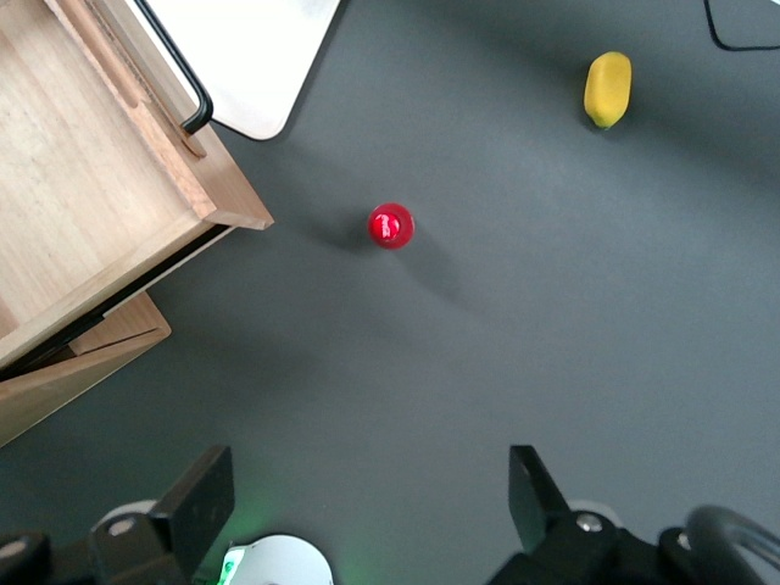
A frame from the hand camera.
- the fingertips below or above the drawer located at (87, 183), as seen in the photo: Below.
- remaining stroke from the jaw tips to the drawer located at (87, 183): 29.2cm.
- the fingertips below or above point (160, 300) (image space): Below.
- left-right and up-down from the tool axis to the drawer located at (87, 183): Left: 27.7cm, up: 11.8cm.
